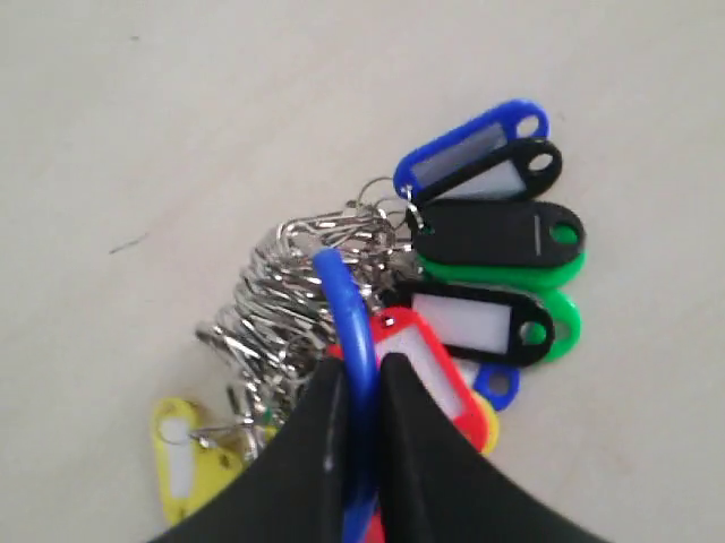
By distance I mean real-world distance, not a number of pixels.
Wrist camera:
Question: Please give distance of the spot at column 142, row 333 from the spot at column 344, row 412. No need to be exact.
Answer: 16 cm

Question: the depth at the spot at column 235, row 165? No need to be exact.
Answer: 22 cm

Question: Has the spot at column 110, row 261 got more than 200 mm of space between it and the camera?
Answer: yes

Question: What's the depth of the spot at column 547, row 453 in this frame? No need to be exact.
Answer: 16 cm

